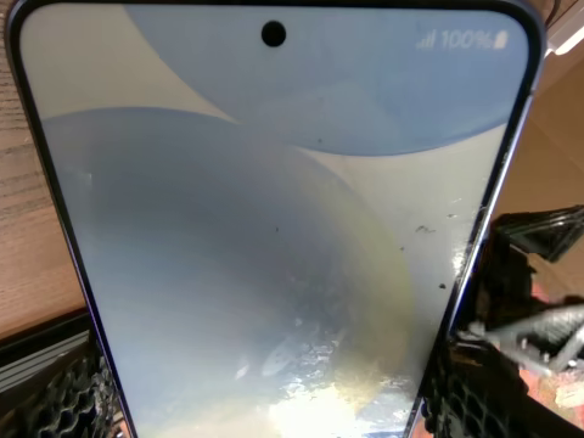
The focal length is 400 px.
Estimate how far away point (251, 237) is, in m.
0.07
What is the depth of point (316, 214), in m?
0.07
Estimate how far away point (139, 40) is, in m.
0.05
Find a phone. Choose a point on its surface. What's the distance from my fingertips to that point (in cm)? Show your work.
Where the fingertips would meet: pixel (273, 359), depth ~ 9.5 cm
Phone: pixel (274, 135), depth ~ 6.2 cm
Forward = object depth - fingertip depth = 6.2 - 9.5 = -3.3 cm
Right of the fingertips ~ 0.1 cm
Down from the fingertips ~ -4.7 cm
Straight-line distance = sqrt(forward**2 + right**2 + down**2) = sqrt((-3.3)**2 + 0.1**2 + (-4.7)**2) = 5.7 cm
